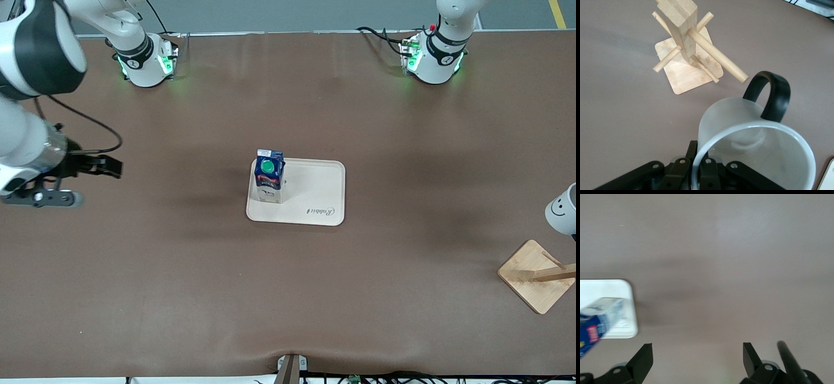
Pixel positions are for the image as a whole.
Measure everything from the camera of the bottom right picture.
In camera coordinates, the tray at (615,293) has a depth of 0.512 m.
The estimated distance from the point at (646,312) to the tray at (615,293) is 0.118 m.
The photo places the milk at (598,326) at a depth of 0.407 m.
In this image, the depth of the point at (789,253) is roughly 0.480 m.
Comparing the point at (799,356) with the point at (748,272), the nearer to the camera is the point at (748,272).
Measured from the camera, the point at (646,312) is 0.540 m away.
